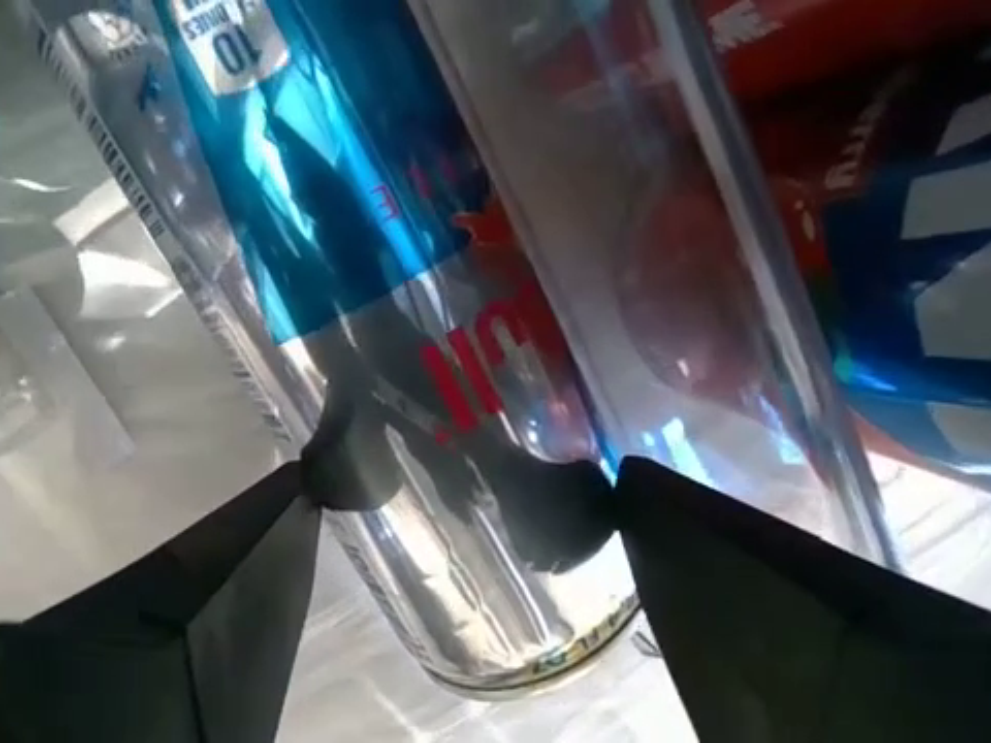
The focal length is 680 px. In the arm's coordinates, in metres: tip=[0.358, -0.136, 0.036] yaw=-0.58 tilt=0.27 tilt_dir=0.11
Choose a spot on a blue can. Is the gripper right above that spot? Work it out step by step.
Blue can: pixel (424, 351)
Spot straight below the gripper: (479, 488)
Error right in the image ≈ -0.013 m
Error up in the image ≈ 0.025 m
Image right, in the arm's axes = (cos(yaw), sin(yaw)) = (cos(-0.58), sin(-0.58)) = (0.836, -0.548)
Image up, in the arm's axes = (-sin(yaw), cos(yaw)) = (0.548, 0.836)
Move = error right * image right + error up * image up = -0.013 * (0.836, -0.548) + 0.025 * (0.548, 0.836) = (0.003, 0.028) m
New position = tip + move = (0.358, -0.136) + (0.003, 0.028) = (0.361, -0.108) m
Distance to move = sqrt(0.003^2 + 0.028^2) = 0.028 m
Lined up (within 0.02 m)? 0.028 >= 0.02, so no
